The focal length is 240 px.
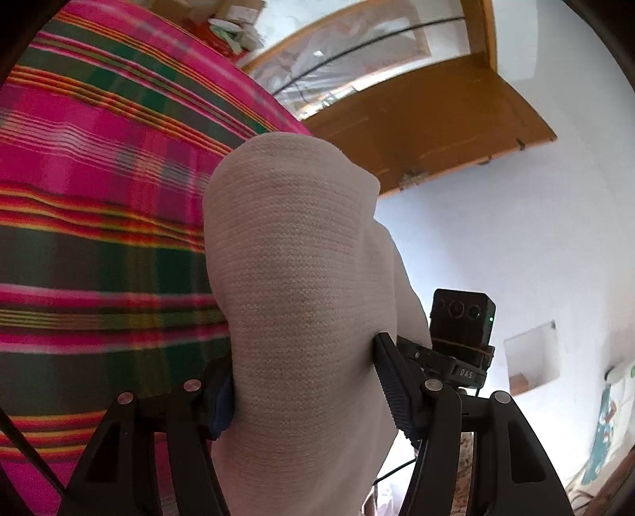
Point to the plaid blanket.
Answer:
[99, 238]

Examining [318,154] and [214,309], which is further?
[214,309]

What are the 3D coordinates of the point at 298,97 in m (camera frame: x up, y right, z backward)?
(1.385, -0.138, -1.585)

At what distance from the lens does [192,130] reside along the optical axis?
0.195 meters

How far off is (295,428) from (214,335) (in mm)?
112

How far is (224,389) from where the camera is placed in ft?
0.242

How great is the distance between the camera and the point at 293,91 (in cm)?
150.9

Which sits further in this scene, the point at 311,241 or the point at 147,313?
the point at 147,313

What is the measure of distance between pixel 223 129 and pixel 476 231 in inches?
58.24

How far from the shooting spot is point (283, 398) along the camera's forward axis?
0.079 meters

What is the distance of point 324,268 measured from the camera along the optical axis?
0.091 m

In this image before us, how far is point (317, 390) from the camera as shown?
83 millimetres

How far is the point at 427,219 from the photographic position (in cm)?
140.2

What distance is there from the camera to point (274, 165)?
3.65 inches

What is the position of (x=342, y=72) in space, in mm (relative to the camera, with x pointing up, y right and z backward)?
(1513, 205, -1395)

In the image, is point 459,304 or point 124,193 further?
point 459,304

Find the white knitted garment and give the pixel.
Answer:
(293, 278)

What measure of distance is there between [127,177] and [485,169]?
1.710 metres

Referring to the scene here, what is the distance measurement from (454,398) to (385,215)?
158.7 cm
